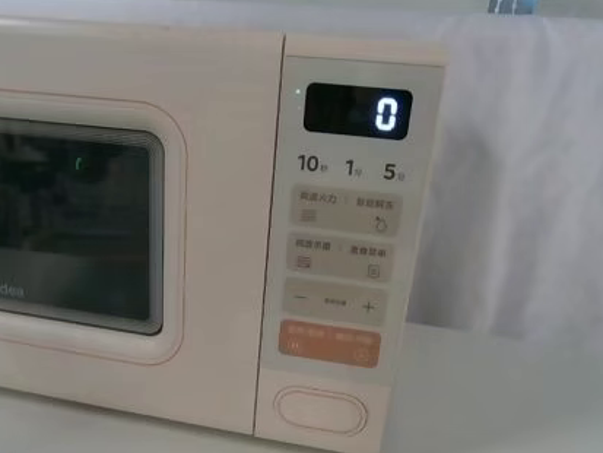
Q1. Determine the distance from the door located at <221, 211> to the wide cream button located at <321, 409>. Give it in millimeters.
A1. 136

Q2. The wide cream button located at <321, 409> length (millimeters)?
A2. 58

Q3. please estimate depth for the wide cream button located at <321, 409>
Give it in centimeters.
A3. 35.6

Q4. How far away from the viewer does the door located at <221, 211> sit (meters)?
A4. 0.323

